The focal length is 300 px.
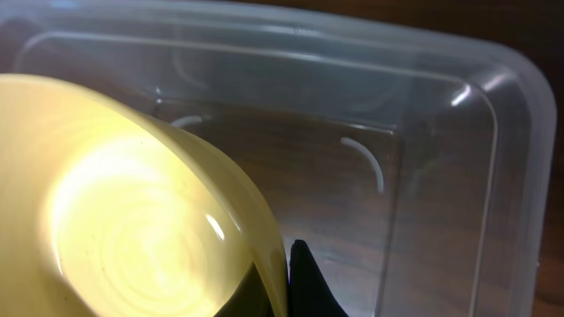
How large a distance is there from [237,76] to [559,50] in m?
0.186

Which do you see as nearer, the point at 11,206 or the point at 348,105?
the point at 11,206

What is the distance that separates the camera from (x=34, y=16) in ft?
0.683

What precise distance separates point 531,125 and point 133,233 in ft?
0.692

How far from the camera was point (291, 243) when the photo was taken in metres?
0.180

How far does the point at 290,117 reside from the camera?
0.182m

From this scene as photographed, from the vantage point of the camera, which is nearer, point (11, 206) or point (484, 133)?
point (11, 206)

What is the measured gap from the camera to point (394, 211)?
17.3cm

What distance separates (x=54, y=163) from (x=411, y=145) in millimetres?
175

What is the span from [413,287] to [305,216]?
2.93 inches

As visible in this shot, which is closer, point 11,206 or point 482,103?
point 11,206

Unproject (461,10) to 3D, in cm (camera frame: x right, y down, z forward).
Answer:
(10.6, -8.7, 17.1)

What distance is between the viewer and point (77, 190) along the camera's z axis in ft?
0.379

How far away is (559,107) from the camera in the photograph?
0.163 m

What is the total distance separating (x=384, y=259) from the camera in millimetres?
173

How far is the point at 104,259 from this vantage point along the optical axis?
0.115 metres

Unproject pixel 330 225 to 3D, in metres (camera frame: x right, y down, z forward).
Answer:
(0.029, 0.040, 0.178)

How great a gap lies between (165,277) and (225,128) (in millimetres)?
100

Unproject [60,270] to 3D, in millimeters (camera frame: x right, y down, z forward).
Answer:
(-90, 45, 118)

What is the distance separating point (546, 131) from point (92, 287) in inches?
9.41

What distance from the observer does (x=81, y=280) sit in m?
0.118
